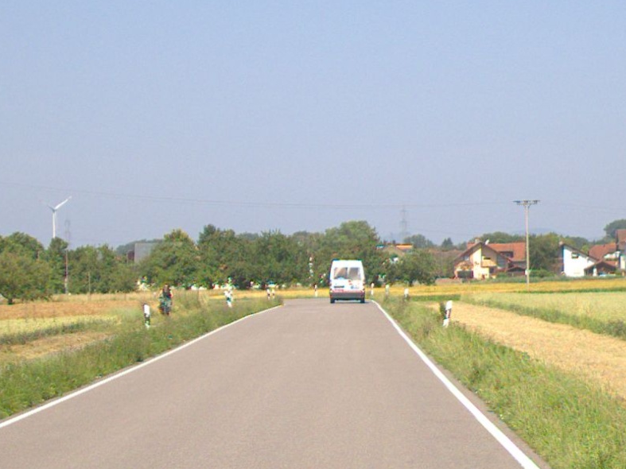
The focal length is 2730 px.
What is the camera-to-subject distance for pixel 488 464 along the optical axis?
22.6m

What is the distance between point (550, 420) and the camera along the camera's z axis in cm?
2749

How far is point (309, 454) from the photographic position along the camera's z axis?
77.8 ft

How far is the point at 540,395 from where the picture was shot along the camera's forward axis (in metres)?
31.8

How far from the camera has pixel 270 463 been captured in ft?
74.6

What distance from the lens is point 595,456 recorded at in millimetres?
21608

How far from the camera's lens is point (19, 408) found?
108ft
